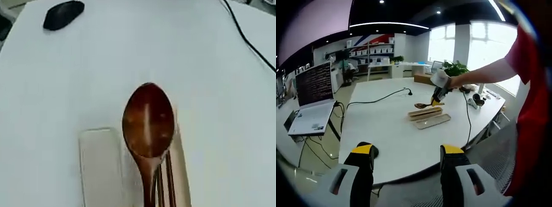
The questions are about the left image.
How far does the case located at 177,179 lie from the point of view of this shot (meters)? Depth: 0.190 meters.
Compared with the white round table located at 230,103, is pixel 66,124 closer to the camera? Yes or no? yes
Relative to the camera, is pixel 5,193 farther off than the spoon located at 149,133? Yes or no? yes
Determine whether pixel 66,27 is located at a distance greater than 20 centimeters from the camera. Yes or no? yes
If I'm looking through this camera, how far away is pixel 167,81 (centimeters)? The camera is 27.6 centimeters from pixel 167,81.
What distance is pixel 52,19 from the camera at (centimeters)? About 30.8 centimeters.
